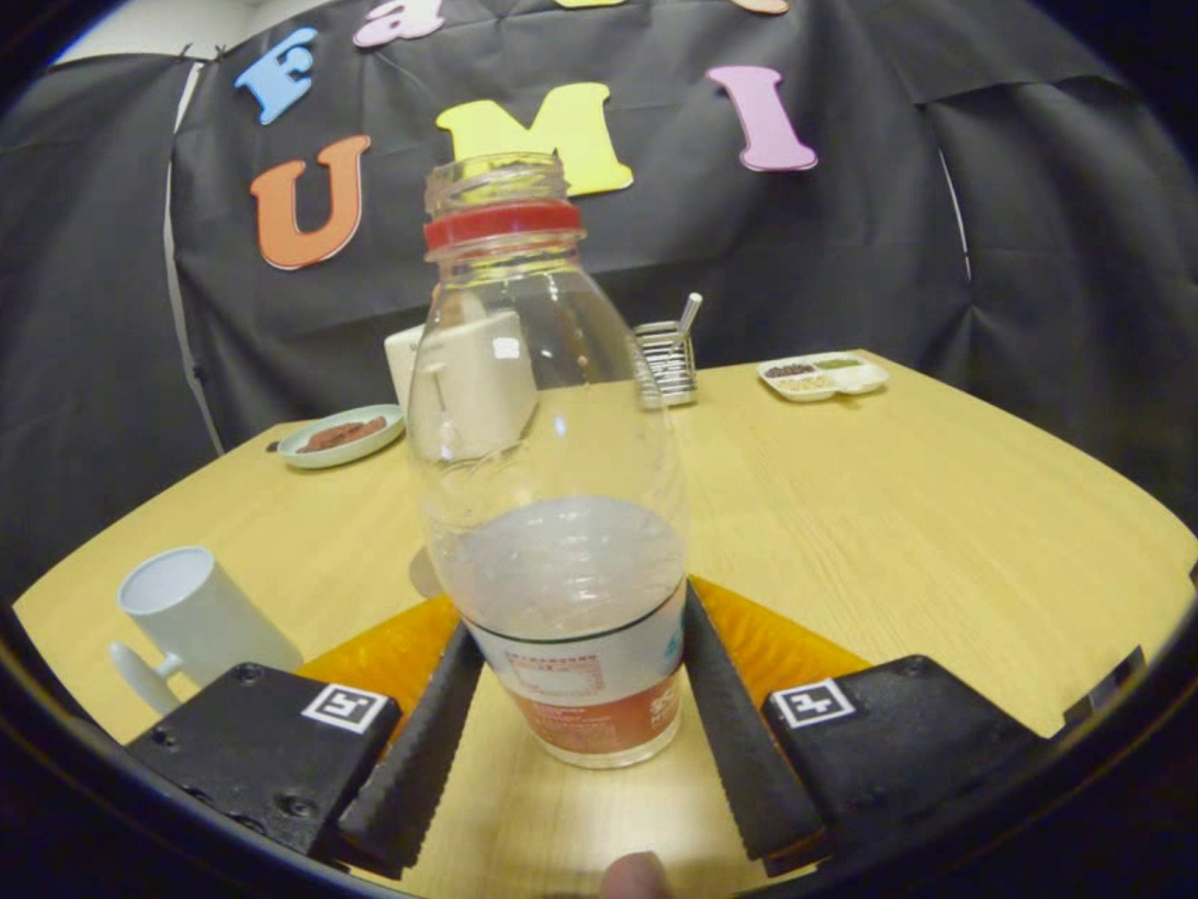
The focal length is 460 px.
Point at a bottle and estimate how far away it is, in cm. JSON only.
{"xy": [543, 453], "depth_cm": 9.0}
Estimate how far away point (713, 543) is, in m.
0.27
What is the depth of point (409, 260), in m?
0.77
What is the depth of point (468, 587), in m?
0.10
